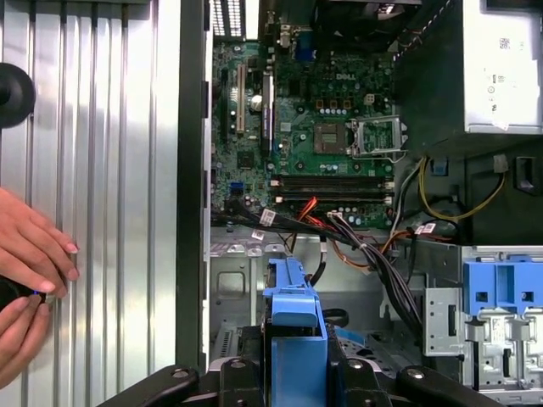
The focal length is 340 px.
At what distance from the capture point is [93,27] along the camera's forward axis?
0.446m

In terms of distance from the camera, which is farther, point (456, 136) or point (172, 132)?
point (172, 132)

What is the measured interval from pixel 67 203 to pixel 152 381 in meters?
0.413

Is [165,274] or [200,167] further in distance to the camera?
[165,274]

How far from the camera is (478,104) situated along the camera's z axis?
0.315 metres

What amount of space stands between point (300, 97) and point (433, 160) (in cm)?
20.0

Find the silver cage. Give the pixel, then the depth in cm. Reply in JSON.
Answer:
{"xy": [443, 322], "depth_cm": 29.8}

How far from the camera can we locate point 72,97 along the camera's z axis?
44.2 centimetres

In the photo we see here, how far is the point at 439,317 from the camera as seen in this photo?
0.298 metres

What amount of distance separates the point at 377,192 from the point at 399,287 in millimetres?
133

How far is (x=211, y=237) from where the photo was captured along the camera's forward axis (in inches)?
17.25

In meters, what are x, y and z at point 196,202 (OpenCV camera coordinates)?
(-0.060, -0.004, 0.275)

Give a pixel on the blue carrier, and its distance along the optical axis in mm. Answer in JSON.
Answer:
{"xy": [293, 326], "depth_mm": 127}

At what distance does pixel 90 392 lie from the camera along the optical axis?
43.2 centimetres

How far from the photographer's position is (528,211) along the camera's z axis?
13.77 inches

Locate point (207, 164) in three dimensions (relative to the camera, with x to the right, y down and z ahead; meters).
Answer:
(-0.053, -0.036, 0.285)

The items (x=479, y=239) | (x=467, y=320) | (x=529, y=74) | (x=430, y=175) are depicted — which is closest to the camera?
(x=467, y=320)

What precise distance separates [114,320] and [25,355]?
9.7 cm

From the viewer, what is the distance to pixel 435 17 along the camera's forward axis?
0.360 m
